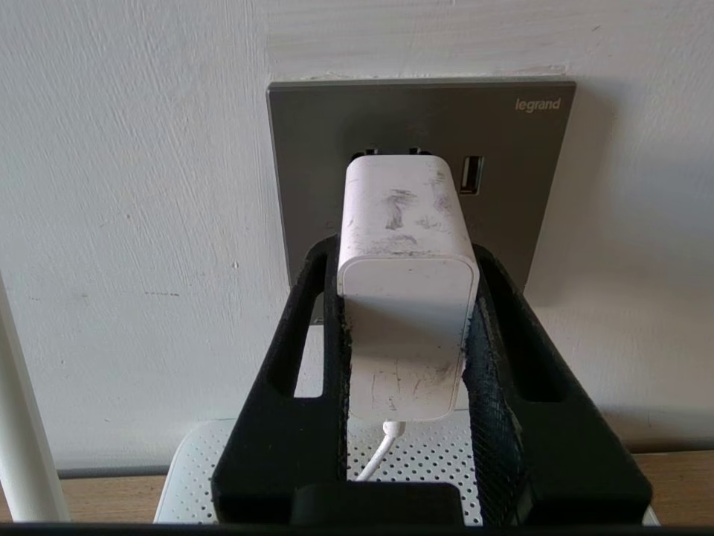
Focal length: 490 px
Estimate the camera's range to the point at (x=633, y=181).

17.4 cm

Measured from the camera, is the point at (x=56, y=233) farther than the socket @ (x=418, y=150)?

yep

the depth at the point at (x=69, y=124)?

15.6 cm

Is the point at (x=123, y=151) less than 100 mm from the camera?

nope

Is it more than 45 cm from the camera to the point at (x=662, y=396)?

nope

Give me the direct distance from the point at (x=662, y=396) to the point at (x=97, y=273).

27.5 cm

